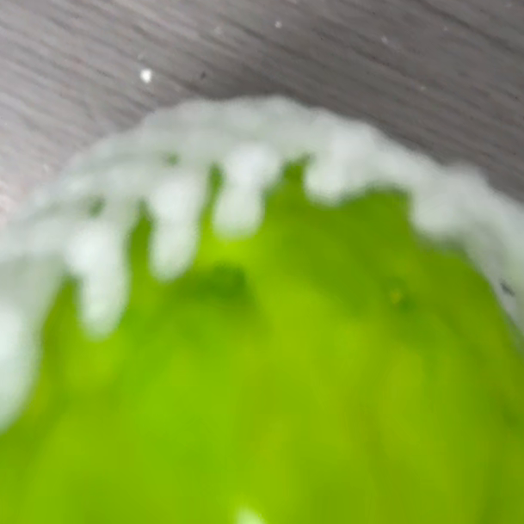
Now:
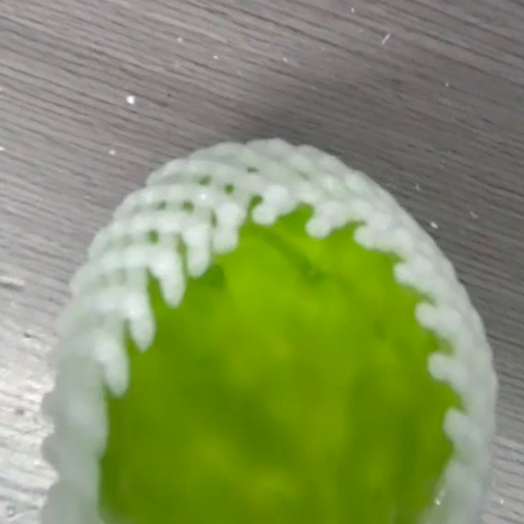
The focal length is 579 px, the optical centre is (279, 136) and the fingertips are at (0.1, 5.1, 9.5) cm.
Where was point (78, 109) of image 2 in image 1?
[69, 81]
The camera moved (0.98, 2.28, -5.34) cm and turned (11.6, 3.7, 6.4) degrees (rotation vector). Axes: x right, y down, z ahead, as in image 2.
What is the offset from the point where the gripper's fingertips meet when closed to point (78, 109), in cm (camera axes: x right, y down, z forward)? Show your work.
Same point in image 1: (69, 81)
Lens distortion: small
Without the rotation = (69, 81) rotated by (-11.6, -3.7, -6.4) degrees = (26, 225)
Disparity in y = 225 - 109 = 116 px
Pixels from centre = 225 - 136 = 89 px
Depth = (focal length × move down - pixels from centre × move ahead) / disparity = (579 × 2.28 - 89 × (-5.34)) / 116 = (1320.12 - (-475.26)) / 116 = 1795.38 / 116 = 15.5 cm
Right of the camera = (x - centre x) × depth / focal length = (78 - 279) × 15.5 / 579 = -5.4 cm
Down from the camera = (y - centre y) × depth / focal length = (109 - 136) × 15.5 / 579 = -0.7 cm
Offset = (right, down, depth) - fingertips = (-5.4, -0.7, 15.5) - (0.1, 5.1, 9.5) = (-5.5, -5.8, 6.0) cm
Between the fingers? no
